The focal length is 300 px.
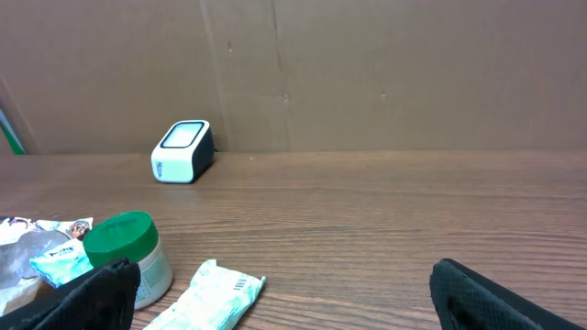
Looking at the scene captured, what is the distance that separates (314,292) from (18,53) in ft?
2.93

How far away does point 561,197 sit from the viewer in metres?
0.41

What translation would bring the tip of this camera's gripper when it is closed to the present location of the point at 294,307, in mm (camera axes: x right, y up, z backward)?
(4, -110, -203)

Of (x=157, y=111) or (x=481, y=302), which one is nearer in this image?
(x=481, y=302)

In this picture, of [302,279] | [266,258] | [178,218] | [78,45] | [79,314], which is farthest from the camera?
[78,45]

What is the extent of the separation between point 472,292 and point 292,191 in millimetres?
431

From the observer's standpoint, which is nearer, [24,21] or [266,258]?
[266,258]

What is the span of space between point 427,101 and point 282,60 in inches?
11.20

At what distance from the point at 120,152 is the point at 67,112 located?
16.9cm

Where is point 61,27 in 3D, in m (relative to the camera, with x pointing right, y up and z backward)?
(-0.514, 0.305, -0.662)

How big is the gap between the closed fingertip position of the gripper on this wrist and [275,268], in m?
0.27

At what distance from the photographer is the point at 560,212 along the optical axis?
1.246ft

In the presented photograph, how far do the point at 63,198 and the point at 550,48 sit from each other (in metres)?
0.90

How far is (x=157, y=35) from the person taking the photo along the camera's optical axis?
24.28 inches

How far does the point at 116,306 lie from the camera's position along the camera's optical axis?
3.17 inches

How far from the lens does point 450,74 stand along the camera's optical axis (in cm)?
52.3

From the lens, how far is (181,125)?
61.9 centimetres

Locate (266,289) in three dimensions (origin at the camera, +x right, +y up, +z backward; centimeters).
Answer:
(-2.6, -13.6, -32.1)

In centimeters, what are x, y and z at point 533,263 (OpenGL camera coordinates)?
(25.7, -10.6, -31.2)

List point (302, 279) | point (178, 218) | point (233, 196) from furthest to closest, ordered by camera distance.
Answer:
point (233, 196) > point (178, 218) > point (302, 279)

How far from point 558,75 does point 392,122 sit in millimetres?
270

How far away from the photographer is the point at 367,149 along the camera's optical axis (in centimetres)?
61.7

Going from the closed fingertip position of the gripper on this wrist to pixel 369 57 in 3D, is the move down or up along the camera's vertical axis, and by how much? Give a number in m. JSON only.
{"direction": "up", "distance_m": 0.229}

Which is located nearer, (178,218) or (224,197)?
(178,218)

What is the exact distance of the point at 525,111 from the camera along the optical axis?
0.52 metres

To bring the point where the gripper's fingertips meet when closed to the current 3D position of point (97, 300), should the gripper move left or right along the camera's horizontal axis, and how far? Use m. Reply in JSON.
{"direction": "left", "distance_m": 0.048}

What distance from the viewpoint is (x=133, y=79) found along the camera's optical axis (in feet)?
2.22
